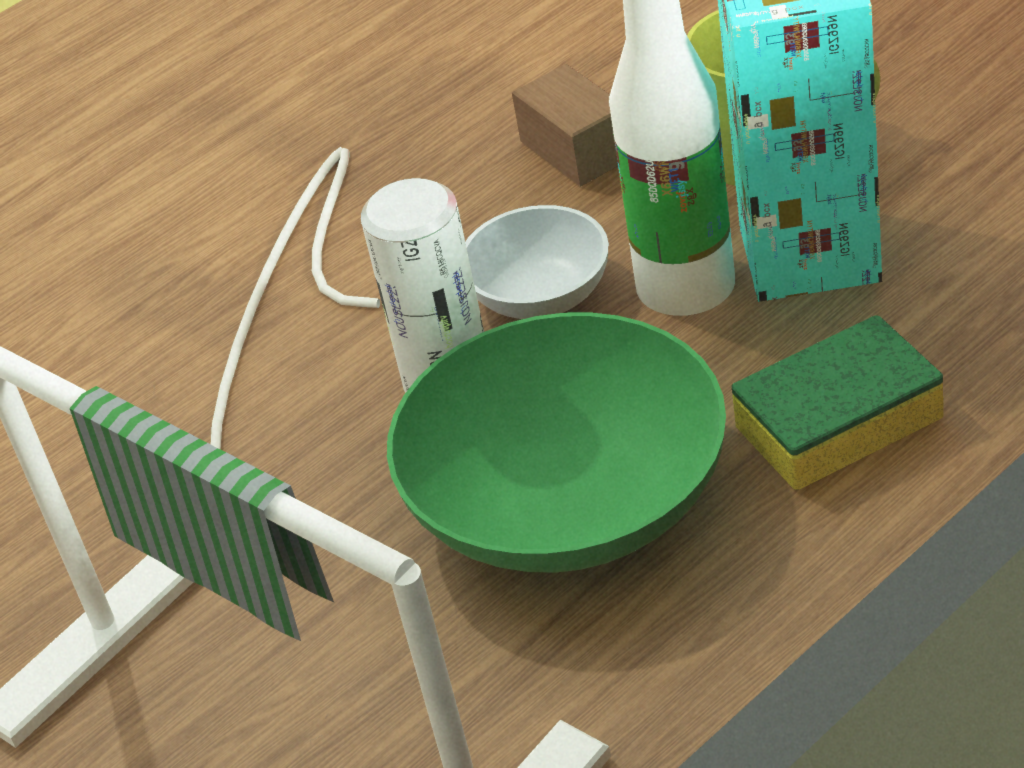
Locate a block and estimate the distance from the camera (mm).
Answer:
[567,123], 1327 mm

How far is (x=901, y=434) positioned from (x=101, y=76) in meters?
0.690

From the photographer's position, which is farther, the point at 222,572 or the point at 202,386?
the point at 202,386

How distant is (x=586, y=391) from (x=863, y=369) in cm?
15.6

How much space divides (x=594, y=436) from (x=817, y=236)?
0.177m

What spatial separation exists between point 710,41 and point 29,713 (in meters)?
0.593

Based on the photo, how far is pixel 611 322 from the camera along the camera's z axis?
1.170 metres

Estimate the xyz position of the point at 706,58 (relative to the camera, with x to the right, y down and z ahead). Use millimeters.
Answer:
(124, -207, 1331)

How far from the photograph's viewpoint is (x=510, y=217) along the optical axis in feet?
4.219

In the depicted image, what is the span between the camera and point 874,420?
1119mm

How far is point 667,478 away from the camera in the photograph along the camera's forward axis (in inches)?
44.62

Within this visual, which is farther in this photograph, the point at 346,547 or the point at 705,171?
the point at 705,171

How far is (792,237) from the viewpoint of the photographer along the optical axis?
1208 millimetres

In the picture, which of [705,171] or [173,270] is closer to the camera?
[705,171]

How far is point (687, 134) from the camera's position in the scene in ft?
3.786

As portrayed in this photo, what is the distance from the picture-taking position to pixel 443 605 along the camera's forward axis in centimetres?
110.2

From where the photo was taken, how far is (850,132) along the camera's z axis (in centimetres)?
116.0

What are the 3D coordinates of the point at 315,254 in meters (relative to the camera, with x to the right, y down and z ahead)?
(-0.124, -0.082, 1.327)
